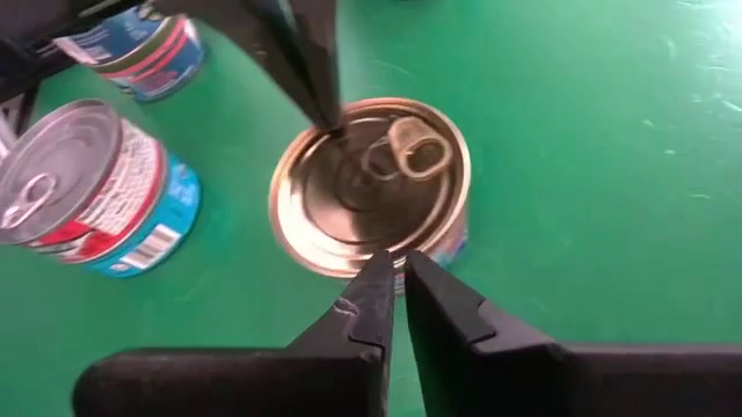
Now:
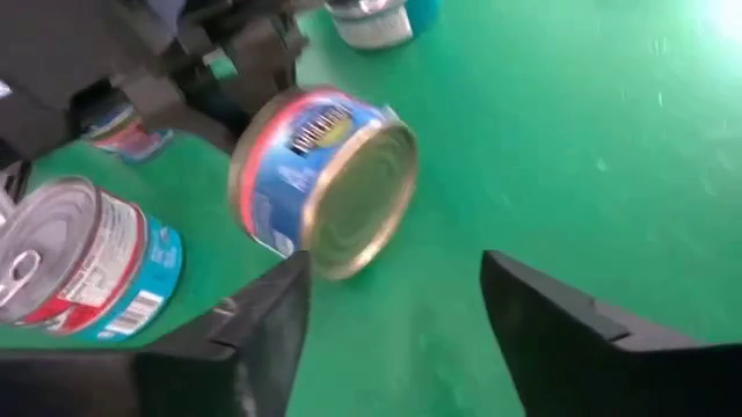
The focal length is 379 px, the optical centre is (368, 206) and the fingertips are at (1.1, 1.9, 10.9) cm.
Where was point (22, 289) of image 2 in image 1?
[37, 210]
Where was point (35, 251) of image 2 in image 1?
[52, 173]
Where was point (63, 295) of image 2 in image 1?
[81, 219]
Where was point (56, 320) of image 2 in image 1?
[72, 245]
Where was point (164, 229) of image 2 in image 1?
[181, 166]
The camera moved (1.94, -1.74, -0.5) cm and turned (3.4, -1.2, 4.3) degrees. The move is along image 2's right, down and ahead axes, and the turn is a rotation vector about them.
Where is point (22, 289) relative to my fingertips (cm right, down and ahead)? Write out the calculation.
In image 1: (37, 210)
Lens distortion: small
Without the rotation = (37, 210) rotated by (-3.4, 1.2, -4.3) degrees = (51, 256)
Disparity in y = 256 - 289 = -33 px
Pixels from centre = 256 - 206 = 50 px
Depth = (focal length * move down - pixels from centre * move ahead) / disparity = (379 * (-1.74) - 50 * (-0.5)) / (-33) = (-659.46 - (-25)) / (-33) = -634.46 / (-33) = 19.2 cm
Right of the camera ≈ -17.8 cm
Down from the camera ≈ 4.3 cm
Offset = (right, down, depth) - fingertips = (-17.8, 4.3, 19.2) - (1.1, 1.9, 10.9) = (-18.9, 2.4, 8.3) cm
Between the fingers? no
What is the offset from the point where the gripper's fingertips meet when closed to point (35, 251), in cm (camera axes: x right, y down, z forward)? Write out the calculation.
In image 1: (52, 173)
Lens distortion: small
Without the rotation = (52, 173) rotated by (-3.4, 1.2, -4.3) degrees = (65, 219)
Disparity in y = 219 - 251 = -32 px
Pixels from centre = 219 - 206 = 13 px
Depth = (focal length * move down - pixels from centre * move ahead) / disparity = (379 * (-1.74) - 13 * (-0.5)) / (-32) = (-659.46 - (-6.5)) / (-32) = -652.96 / (-32) = 20.4 cm
Right of the camera ≈ -18.2 cm
Down from the camera ≈ 2.5 cm
Offset = (right, down, depth) - fingertips = (-18.2, 2.5, 20.4) - (1.1, 1.9, 10.9) = (-19.3, 0.6, 9.5) cm
Between the fingers? no
